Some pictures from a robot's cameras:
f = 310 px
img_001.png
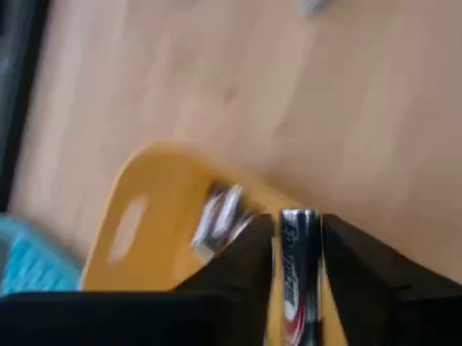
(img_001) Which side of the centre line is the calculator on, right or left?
Left

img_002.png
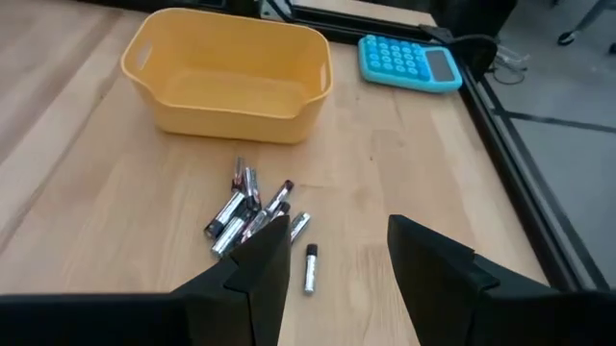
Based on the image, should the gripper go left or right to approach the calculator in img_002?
Right

